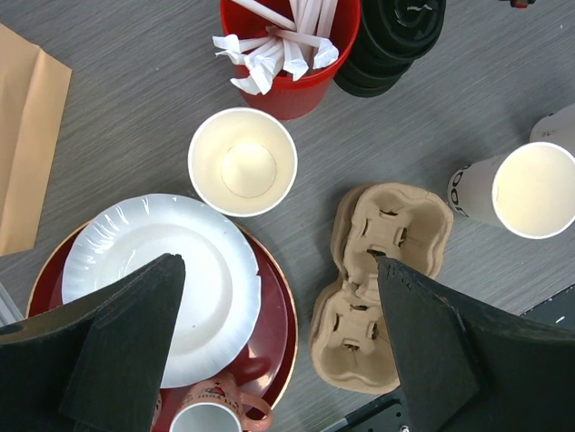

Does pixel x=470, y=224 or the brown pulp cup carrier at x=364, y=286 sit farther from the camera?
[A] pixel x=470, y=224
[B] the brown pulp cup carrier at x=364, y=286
A
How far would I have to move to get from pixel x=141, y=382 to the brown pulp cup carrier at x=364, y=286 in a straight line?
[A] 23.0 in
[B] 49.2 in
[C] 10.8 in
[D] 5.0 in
C
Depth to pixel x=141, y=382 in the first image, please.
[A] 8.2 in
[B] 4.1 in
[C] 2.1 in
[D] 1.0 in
B
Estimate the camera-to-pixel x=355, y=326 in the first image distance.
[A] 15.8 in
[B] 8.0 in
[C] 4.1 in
A
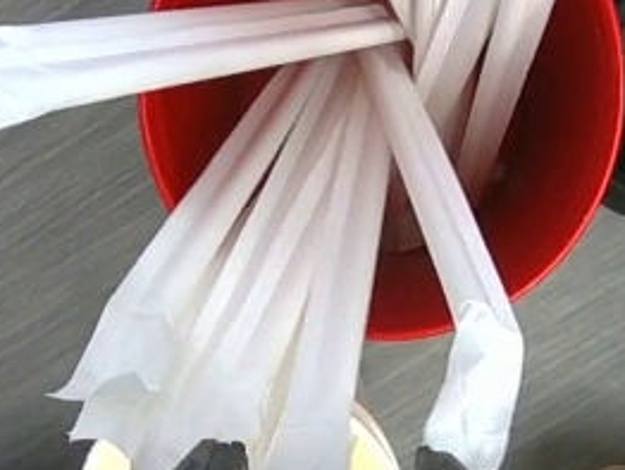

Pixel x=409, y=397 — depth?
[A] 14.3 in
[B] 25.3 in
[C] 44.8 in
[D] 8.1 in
A
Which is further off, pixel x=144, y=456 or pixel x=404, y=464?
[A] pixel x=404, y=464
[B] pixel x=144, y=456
A
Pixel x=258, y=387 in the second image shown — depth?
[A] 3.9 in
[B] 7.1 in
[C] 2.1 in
B
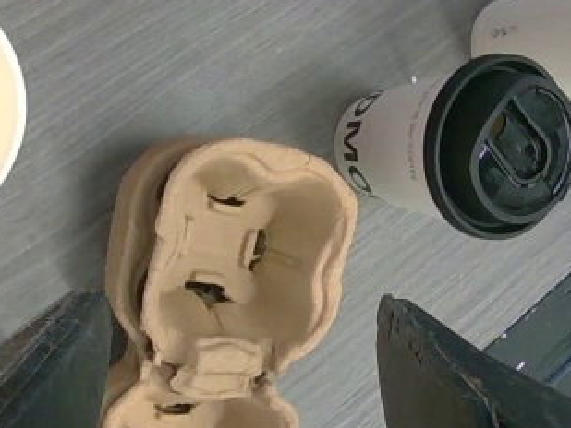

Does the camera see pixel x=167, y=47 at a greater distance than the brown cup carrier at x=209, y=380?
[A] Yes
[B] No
A
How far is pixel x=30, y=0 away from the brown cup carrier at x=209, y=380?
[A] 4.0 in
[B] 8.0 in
B
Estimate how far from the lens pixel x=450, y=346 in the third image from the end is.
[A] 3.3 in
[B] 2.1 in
A
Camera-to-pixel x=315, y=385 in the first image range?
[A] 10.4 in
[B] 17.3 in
B
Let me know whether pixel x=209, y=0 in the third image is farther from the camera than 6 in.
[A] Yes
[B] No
A
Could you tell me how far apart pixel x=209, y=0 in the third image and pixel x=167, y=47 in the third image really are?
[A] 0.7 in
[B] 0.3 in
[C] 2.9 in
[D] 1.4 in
D
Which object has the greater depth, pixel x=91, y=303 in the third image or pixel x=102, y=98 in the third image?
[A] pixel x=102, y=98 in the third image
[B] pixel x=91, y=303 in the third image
A
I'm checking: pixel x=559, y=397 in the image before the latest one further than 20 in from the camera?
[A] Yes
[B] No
B
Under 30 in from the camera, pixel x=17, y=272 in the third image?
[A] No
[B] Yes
B
